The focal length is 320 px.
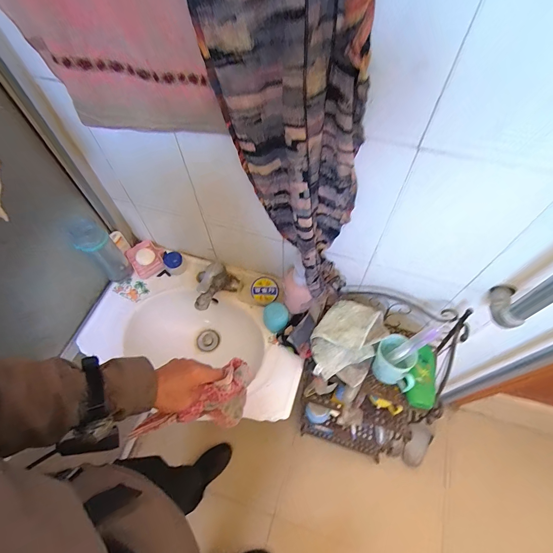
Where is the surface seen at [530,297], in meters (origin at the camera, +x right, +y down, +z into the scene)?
(0.420, 0.035, 0.528)

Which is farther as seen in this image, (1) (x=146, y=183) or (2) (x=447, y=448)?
(2) (x=447, y=448)

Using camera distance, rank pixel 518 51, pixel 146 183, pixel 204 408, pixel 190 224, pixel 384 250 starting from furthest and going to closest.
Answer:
pixel 190 224 → pixel 146 183 → pixel 384 250 → pixel 204 408 → pixel 518 51

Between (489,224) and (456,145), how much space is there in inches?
6.41

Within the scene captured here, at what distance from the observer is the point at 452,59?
13.62 inches

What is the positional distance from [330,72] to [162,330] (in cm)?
74.4

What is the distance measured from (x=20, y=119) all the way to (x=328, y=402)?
1.017 metres

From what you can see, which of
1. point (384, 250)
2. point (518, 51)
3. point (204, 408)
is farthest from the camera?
point (384, 250)

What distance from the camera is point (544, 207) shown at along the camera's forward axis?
0.456 metres

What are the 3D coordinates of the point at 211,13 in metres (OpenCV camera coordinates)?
(-0.074, -0.299, 0.363)

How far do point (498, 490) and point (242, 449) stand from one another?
986 millimetres

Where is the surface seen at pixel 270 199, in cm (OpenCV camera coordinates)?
(-1.2, -14.7, 60.7)

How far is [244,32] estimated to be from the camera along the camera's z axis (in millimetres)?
371

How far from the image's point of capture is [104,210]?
2.822 feet

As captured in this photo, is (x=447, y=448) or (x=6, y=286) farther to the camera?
(x=447, y=448)

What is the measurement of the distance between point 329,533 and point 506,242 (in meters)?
1.219

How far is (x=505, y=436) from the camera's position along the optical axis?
1268 mm

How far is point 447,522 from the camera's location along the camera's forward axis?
1163 mm

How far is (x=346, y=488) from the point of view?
122.1 cm

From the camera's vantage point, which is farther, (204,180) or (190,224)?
(190,224)

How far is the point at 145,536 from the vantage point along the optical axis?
13.55 inches

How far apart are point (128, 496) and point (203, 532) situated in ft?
3.241

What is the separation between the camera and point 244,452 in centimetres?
126.2
